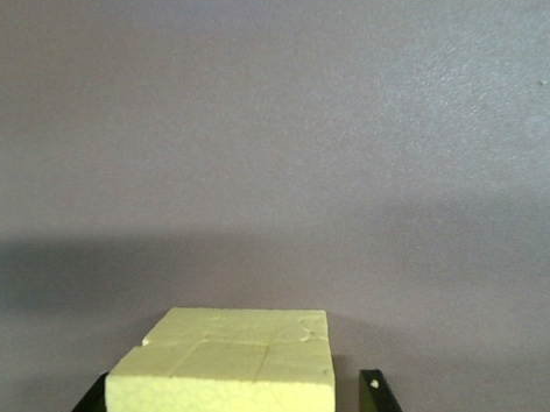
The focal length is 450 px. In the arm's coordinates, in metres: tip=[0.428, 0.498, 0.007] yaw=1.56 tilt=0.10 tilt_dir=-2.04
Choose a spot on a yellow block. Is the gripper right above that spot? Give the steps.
Yellow block: pixel (235, 373)
Spot straight below the gripper: (243, 381)
Error right in the image ≈ 0.007 m
Error up in the image ≈ 0.024 m
Image right, in the arm's axes = (cos(yaw), sin(yaw)) = (cos(1.56), sin(1.56)) = (0.011, 1.000)
Image up, in the arm's axes = (-sin(yaw), cos(yaw)) = (-1.000, 0.011)
Move = error right × image right + error up × image up = 0.007 × (0.011, 1.000) + 0.024 × (-1.000, 0.011) = (-0.024, 0.007) m
New position = tip + move = (0.428, 0.498) + (-0.024, 0.007) = (0.404, 0.505) m
Distance to move = √((-0.024)² + 0.007²) = 0.025 m
Lined up (within 0.02 m)? 0.025 ≥ 0.02, so no
